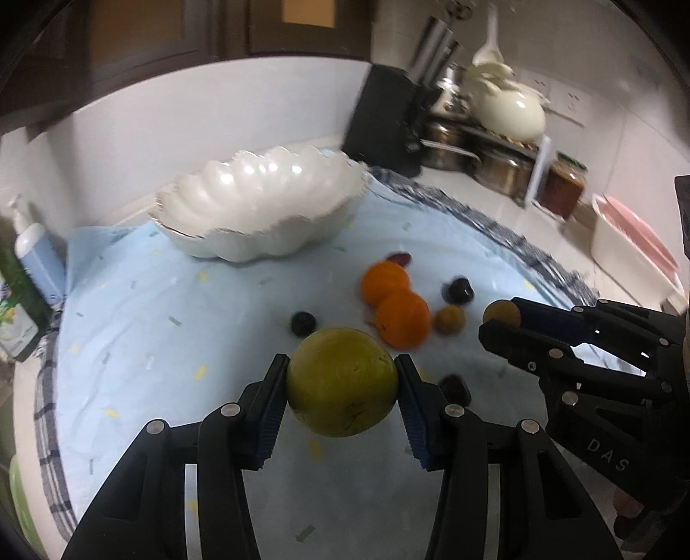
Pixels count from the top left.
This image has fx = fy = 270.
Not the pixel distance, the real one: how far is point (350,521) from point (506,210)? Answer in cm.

53.2

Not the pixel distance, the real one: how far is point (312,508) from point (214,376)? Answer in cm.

12.2

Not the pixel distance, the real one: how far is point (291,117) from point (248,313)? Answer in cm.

41.0

